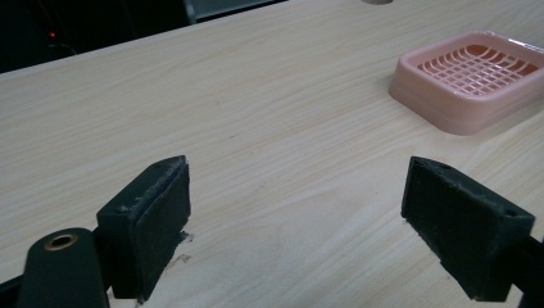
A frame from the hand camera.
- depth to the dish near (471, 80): 0.248 m
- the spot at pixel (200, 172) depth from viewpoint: 0.213 m
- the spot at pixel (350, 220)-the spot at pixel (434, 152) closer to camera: The spot at pixel (350, 220)
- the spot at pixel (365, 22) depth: 0.377 m
